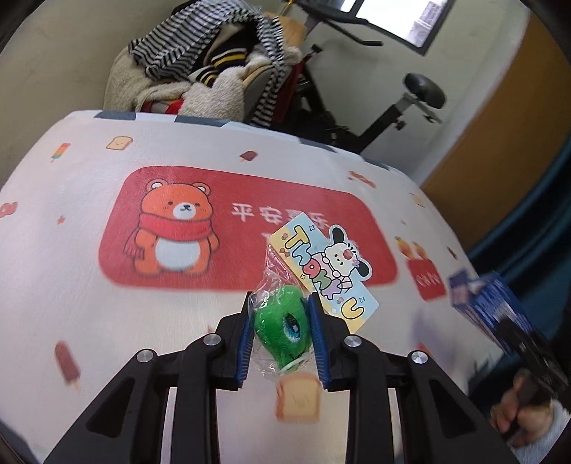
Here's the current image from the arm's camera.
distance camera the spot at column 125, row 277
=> It's about 16.3 cm away.
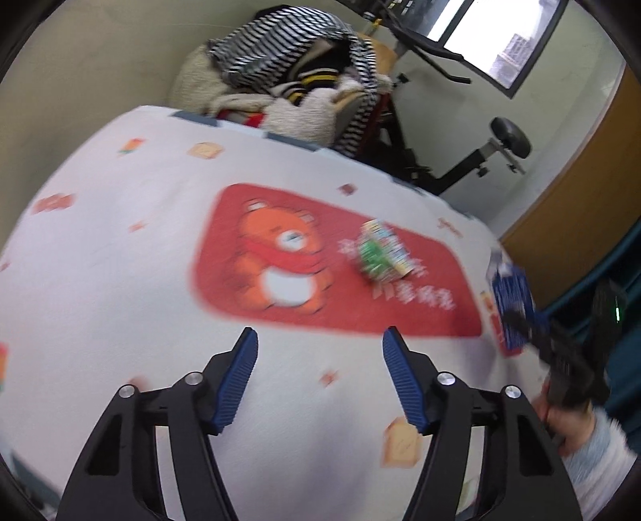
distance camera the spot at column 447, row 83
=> It's about 85.6 cm away.
